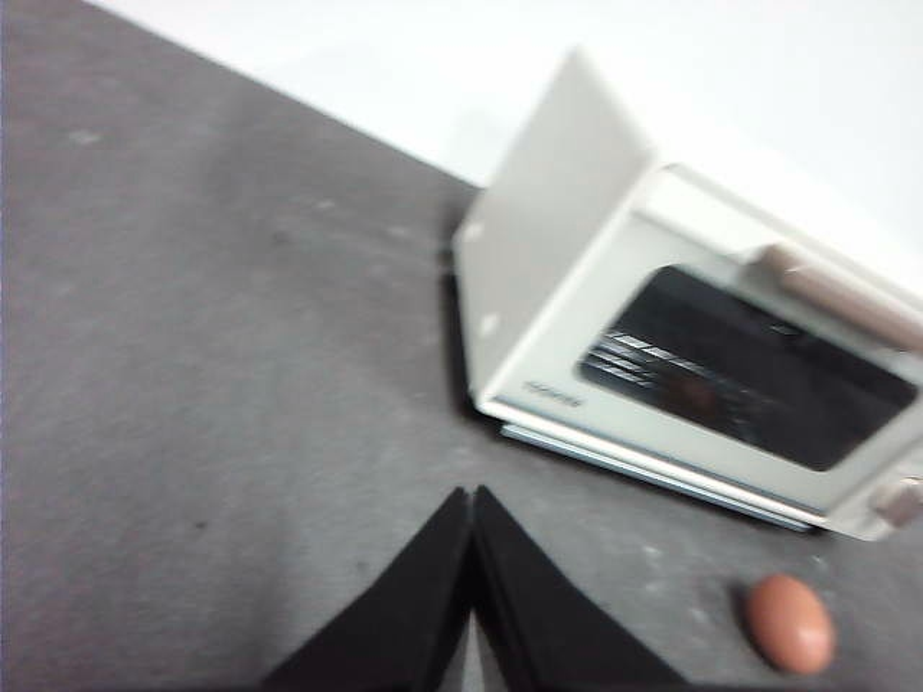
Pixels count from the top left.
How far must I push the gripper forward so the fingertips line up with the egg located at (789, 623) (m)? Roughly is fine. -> About 0.20 meters along the axis.
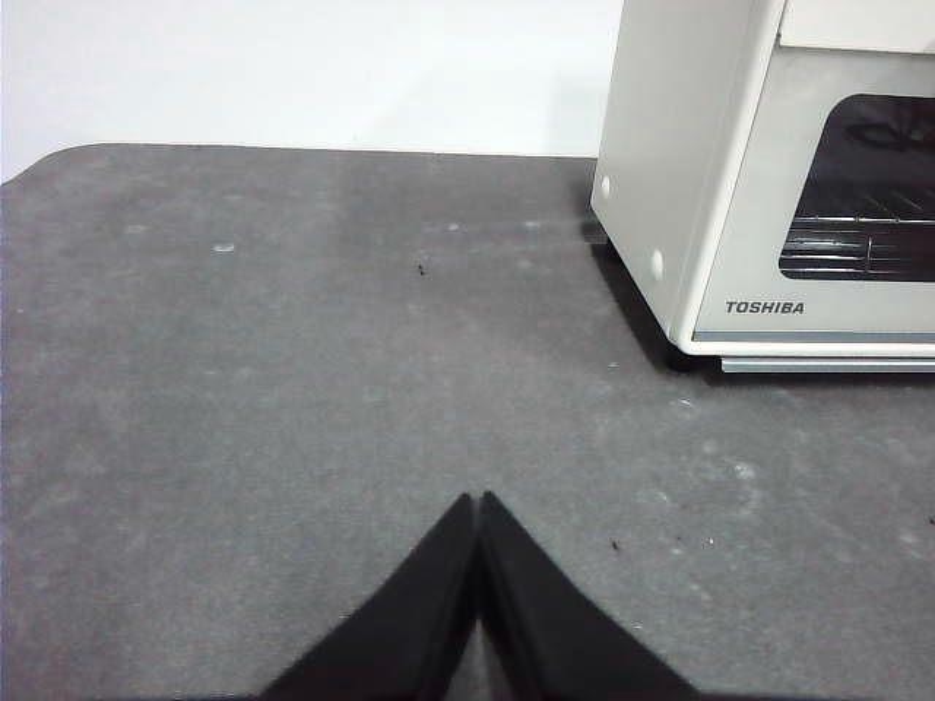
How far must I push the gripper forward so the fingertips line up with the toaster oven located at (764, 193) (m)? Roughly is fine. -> About 0.20 meters along the axis.
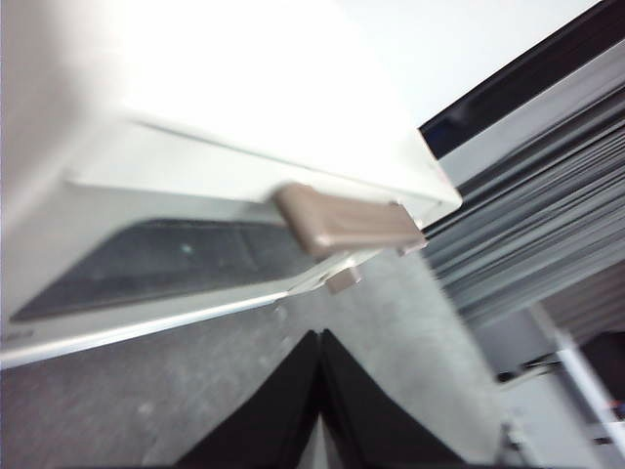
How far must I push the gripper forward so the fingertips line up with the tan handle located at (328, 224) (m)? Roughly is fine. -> About 0.05 meters along the axis.
